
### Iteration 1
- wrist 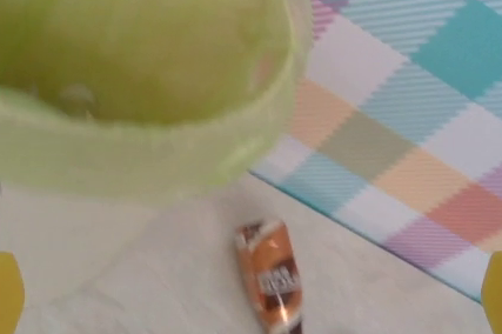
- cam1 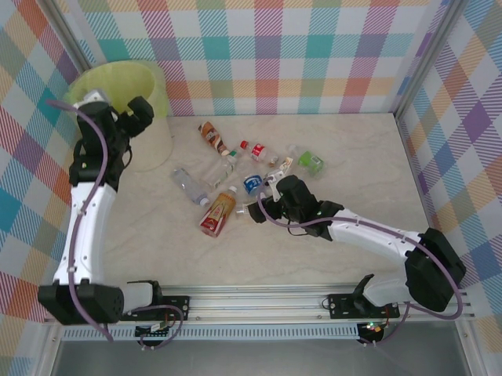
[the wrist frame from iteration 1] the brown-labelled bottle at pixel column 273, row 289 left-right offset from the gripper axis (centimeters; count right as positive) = +2.5

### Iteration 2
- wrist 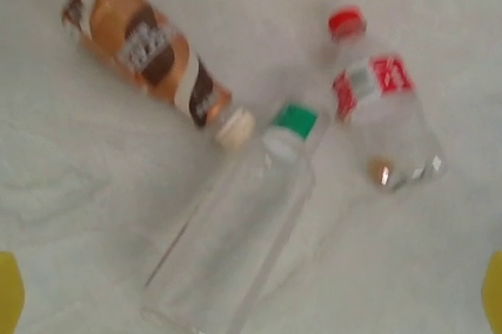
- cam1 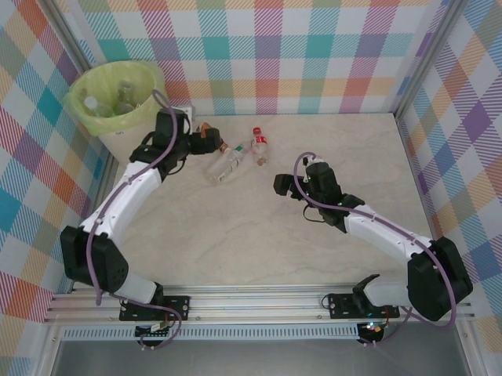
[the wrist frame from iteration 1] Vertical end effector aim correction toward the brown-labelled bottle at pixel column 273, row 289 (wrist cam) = down
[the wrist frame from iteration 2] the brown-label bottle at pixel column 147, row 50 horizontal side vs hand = left
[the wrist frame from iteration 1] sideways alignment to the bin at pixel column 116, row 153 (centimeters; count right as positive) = -5.8
